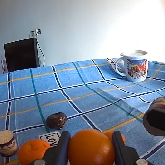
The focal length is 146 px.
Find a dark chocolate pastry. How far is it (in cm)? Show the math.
Location: (57, 120)
Endpoints: (45, 121), (66, 121)
Span in the image = 66 − 45 = 21 px
Actual span ≈ 3.7 cm
Depth = focal length × actual span / span in the image = 146 × 3.7 / 21 = 25.7 cm
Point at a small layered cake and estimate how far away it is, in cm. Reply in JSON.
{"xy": [5, 143], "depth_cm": 17.6}
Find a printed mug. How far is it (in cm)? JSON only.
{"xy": [134, 65], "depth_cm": 46.1}
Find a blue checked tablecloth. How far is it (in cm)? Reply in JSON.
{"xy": [95, 98], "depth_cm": 36.9}
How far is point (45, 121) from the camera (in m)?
0.277
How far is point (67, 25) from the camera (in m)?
1.389
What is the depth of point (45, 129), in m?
0.251
